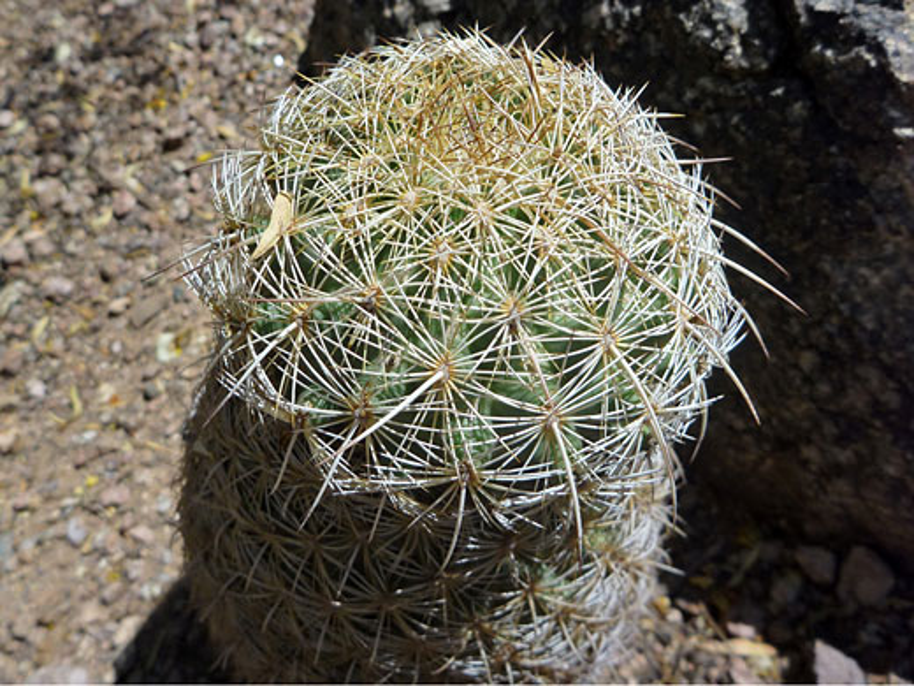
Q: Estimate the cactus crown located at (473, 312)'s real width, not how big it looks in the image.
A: 8.3 centimetres
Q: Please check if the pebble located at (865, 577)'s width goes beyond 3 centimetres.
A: Nope
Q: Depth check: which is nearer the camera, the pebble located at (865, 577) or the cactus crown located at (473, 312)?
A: The cactus crown
